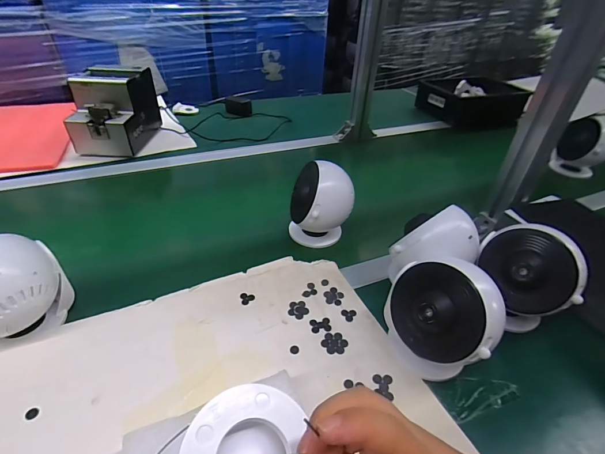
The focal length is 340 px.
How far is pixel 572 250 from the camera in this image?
38.0 cm

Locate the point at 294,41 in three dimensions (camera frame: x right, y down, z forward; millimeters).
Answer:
(-28, -632, 1162)

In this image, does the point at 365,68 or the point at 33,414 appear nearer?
the point at 33,414

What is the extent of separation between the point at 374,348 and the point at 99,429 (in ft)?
0.941

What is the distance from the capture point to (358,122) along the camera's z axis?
0.869 meters

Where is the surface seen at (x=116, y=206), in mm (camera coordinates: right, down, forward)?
(-632, -69, 1156)

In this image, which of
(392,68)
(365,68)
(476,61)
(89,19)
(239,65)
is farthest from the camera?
(476,61)

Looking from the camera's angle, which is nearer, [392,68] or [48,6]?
[48,6]

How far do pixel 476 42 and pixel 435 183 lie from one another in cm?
66.9

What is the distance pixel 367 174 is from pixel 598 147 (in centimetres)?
127.3

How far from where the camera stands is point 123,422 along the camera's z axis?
320 millimetres

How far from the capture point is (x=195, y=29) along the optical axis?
102.5 cm

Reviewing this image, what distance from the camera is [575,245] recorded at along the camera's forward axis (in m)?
0.381

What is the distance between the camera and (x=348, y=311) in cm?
43.6

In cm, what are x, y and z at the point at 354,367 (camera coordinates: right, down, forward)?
(5.8, 15.5, 37.6)

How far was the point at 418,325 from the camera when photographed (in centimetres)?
34.9

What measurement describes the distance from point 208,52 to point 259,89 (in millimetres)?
215

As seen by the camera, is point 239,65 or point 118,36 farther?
point 239,65

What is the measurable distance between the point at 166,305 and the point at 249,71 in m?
0.980

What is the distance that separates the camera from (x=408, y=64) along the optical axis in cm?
146.7

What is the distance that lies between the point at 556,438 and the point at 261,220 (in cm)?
113.0

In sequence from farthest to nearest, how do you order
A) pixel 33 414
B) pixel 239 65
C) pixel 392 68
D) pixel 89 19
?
pixel 392 68, pixel 239 65, pixel 89 19, pixel 33 414

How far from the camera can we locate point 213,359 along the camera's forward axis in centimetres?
37.0
